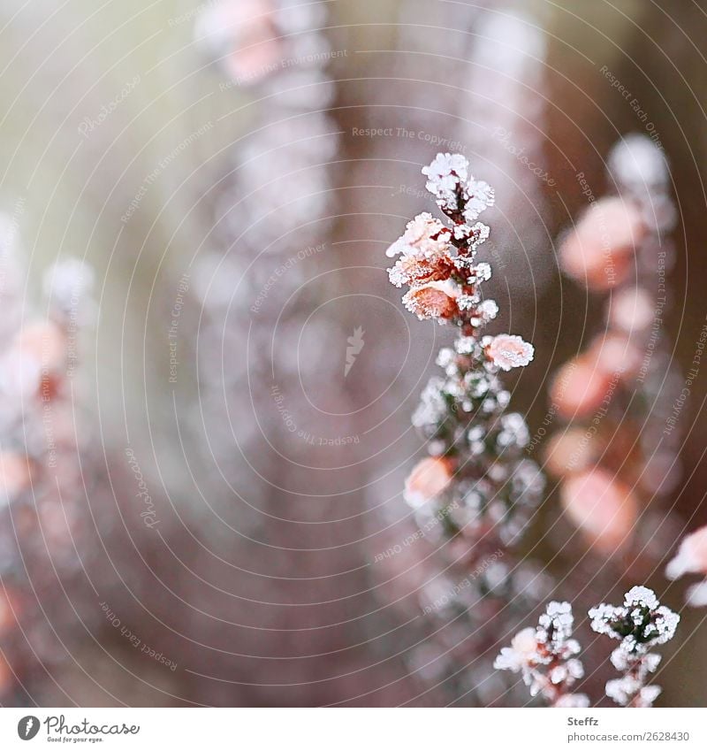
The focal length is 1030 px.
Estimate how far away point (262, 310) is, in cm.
7.3
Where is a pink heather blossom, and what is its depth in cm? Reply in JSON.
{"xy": [603, 243], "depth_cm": 7.3}
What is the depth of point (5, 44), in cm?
7.2
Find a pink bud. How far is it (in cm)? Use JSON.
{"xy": [600, 509], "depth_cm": 7.4}
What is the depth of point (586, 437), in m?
0.074
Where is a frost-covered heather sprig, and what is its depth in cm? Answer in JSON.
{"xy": [621, 361], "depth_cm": 7.4}
